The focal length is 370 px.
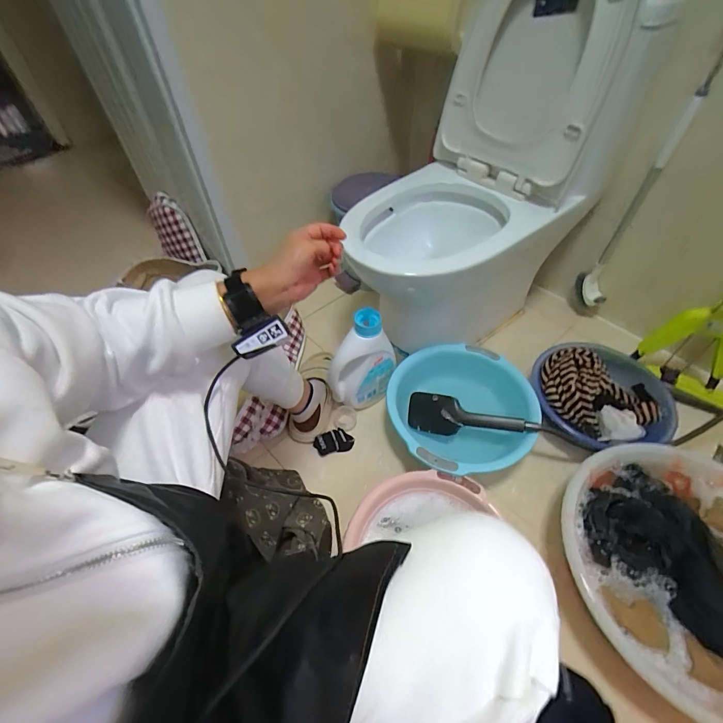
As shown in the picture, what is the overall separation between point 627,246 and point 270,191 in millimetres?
931

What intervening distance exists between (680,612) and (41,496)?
0.80m

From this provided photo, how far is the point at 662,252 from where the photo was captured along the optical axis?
3.018 feet

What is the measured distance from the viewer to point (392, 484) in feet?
2.31

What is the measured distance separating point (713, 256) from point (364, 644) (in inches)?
45.13

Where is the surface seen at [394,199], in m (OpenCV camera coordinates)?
(0.075, -0.363, 0.827)

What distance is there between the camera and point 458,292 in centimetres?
75.6

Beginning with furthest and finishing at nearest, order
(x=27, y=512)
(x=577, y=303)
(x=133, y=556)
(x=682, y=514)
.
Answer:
1. (x=577, y=303)
2. (x=682, y=514)
3. (x=133, y=556)
4. (x=27, y=512)

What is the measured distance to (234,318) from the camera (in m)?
0.43

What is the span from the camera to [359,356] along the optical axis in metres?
0.77

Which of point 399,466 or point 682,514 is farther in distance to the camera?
point 399,466

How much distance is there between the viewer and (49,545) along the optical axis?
0.647 ft

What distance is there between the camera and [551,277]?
104.2cm

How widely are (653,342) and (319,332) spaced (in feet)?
2.79

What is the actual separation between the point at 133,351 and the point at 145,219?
78.77 inches

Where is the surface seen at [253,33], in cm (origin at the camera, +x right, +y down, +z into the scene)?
(-17.1, -51.7, 58.3)

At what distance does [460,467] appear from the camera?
0.70m

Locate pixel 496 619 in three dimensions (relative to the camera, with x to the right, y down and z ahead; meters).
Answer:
(0.091, 0.174, 0.250)

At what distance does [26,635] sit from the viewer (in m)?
0.17

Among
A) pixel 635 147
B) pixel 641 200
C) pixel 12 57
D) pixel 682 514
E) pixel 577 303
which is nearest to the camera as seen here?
pixel 682 514

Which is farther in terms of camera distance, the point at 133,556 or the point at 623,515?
the point at 623,515

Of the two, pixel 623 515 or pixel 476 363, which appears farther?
pixel 476 363

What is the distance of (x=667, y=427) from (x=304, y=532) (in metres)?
0.75
